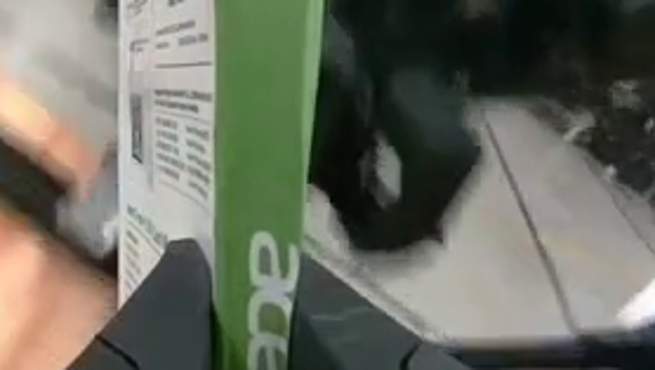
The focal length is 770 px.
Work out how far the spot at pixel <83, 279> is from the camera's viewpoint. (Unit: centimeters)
From where the picture was taken, the spot at pixel <83, 279> is about 60.0 centimeters away.
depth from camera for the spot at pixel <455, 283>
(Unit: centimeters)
In this image, the depth of the spot at pixel <455, 283> is roughly 351.6 centimeters.
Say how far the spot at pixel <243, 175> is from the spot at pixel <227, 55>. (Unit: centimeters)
The 3D distance between the spot at pixel <243, 175> and the spot at pixel <227, 55> comes to 1.3 centimeters.
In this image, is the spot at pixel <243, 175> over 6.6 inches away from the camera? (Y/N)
N
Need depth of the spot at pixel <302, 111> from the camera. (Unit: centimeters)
The camera sees the spot at pixel <302, 111> at a depth of 8.4 centimeters.
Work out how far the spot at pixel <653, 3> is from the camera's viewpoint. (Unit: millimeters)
From the viewpoint of this photo, the spot at pixel <653, 3> is 268 millimeters away.
